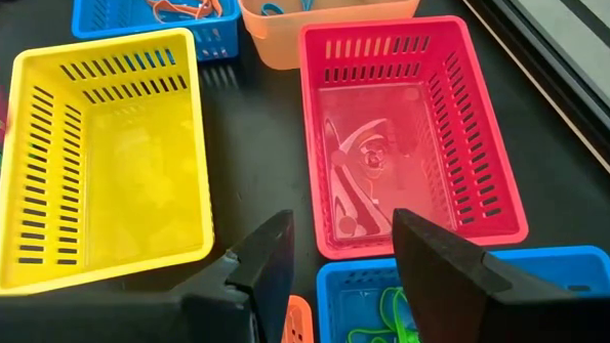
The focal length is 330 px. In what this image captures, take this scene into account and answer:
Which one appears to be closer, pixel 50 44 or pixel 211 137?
pixel 211 137

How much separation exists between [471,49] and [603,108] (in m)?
0.126

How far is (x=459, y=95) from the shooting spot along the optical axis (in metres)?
0.224

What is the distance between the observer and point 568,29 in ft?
0.893

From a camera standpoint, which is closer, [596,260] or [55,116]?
[596,260]

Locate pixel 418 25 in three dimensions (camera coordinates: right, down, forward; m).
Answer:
(0.077, -0.099, 0.224)

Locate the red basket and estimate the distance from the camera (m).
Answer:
[482, 171], 0.205 m

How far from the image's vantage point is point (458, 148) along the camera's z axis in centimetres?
22.7

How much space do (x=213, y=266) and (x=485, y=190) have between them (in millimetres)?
190

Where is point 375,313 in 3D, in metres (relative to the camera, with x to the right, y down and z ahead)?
(0.045, 0.091, 0.212)

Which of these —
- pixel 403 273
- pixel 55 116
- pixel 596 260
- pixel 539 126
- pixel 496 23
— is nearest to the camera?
pixel 403 273

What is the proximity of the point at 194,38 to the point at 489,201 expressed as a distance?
22.7cm

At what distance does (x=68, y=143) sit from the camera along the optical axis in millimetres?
235

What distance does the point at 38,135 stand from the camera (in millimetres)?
212

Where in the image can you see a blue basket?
(555, 279)

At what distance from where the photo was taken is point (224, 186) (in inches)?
9.66

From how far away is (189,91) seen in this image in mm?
263

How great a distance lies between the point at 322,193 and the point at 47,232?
16.8cm

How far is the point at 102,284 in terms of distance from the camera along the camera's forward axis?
224 mm
